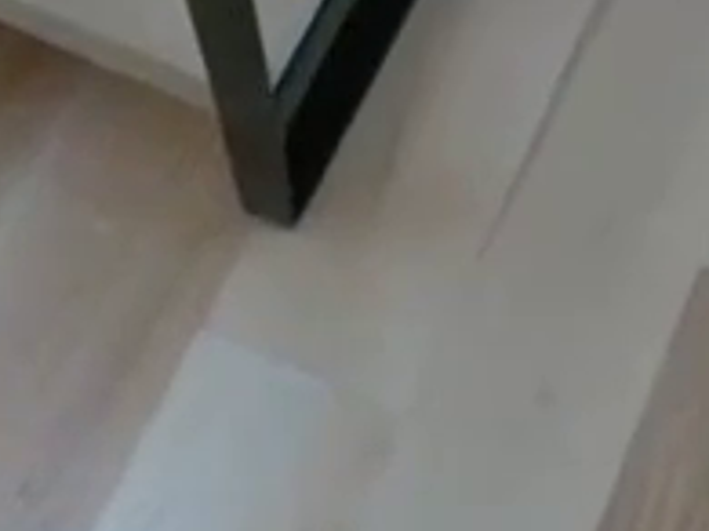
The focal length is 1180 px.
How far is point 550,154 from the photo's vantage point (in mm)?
258

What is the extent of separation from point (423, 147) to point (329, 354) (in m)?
0.050

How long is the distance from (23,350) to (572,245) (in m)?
0.110

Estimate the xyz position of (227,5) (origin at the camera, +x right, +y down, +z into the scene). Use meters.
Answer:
(-0.016, -0.035, 0.176)

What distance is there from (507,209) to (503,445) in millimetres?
51

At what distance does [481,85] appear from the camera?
26.4cm

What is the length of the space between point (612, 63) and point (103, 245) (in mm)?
114

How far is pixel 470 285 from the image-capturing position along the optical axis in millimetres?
247

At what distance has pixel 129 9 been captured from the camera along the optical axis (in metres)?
0.218

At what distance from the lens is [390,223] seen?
252mm

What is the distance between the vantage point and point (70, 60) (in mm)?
266

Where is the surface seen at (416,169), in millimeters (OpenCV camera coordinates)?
(14, -20, 256)

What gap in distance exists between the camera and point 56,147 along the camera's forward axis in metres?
0.258

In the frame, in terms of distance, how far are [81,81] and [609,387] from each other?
4.87 inches

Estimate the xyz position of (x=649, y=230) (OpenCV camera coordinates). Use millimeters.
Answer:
(63, -8, 251)

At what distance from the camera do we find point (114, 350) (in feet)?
0.796

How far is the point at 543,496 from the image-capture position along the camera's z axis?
230mm

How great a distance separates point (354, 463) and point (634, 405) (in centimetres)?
5.8
